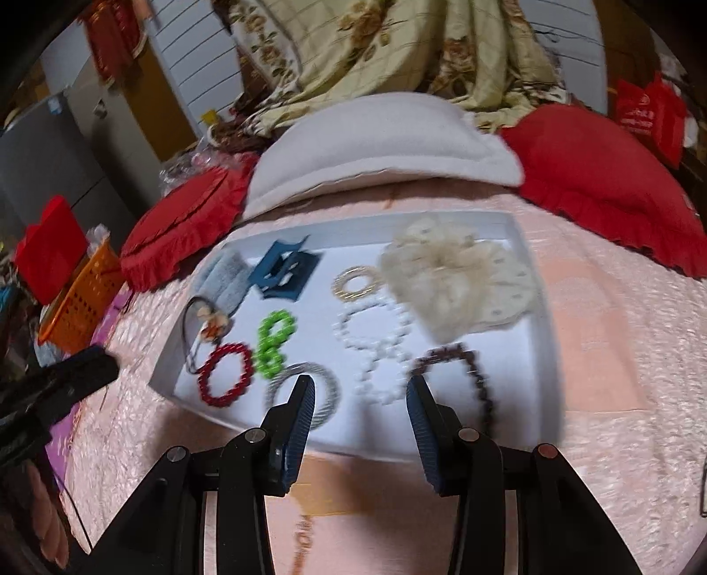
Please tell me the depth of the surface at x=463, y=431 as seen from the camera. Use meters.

0.077 meters

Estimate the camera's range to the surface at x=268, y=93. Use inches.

27.0 inches

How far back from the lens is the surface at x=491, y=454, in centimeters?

6.5 centimeters

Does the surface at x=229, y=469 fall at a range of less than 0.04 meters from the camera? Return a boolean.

false

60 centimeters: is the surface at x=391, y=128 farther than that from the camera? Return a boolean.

false

